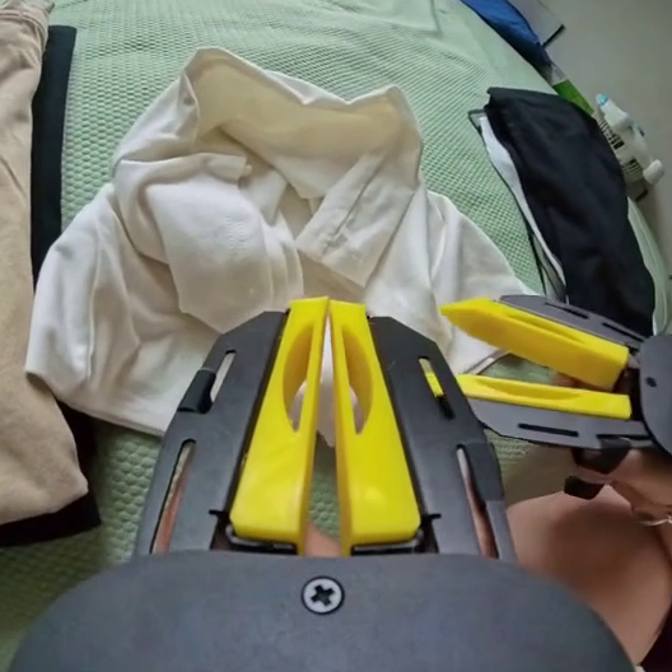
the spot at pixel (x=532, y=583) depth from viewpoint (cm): 4.8
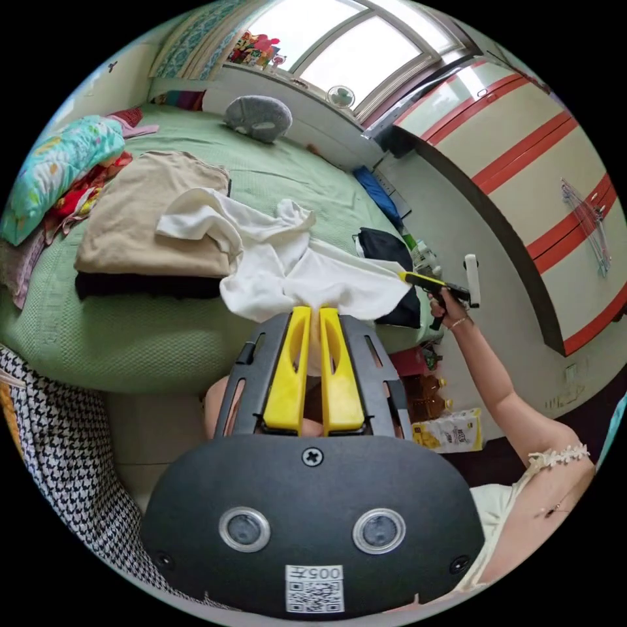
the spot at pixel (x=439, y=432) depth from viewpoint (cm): 123.3
